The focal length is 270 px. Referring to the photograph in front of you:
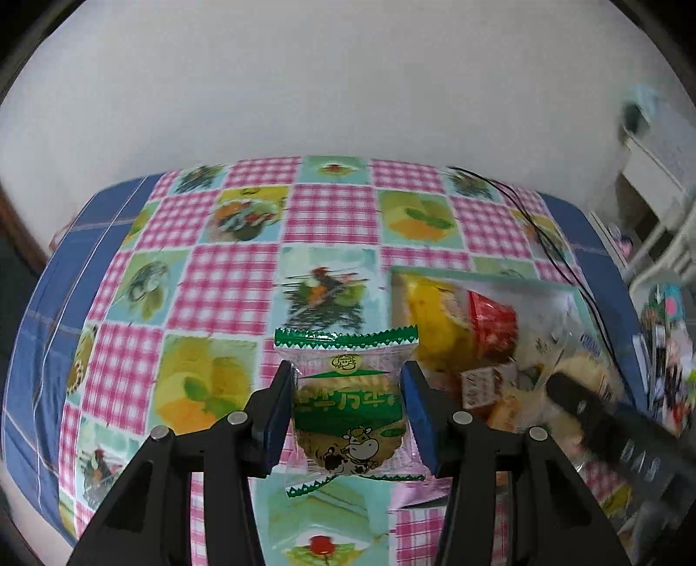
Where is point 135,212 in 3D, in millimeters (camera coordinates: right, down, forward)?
(-391, -161, 360)

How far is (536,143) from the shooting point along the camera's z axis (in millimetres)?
376

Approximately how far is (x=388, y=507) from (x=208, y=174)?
1.769 feet

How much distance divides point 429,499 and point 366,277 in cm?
23.2

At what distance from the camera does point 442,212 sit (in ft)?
1.19

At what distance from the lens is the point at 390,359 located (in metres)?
0.11

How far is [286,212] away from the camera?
1.139ft

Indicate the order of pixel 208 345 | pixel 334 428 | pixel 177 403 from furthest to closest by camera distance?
1. pixel 208 345
2. pixel 177 403
3. pixel 334 428

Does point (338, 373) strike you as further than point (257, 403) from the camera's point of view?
Yes

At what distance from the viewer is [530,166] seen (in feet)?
1.38

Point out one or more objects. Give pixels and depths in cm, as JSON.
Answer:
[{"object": "plain wall", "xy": [348, 87], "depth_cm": 33.4}, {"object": "counter", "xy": [231, 283], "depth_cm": 28.7}]

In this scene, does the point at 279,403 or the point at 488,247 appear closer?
the point at 279,403

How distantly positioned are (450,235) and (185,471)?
14.51 inches

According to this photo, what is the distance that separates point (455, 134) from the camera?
0.39 m

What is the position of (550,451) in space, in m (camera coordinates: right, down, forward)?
(0.060, 0.045, 0.052)

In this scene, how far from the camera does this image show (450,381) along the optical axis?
0.20 meters

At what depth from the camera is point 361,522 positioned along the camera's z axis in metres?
0.17

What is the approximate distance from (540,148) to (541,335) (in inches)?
16.70
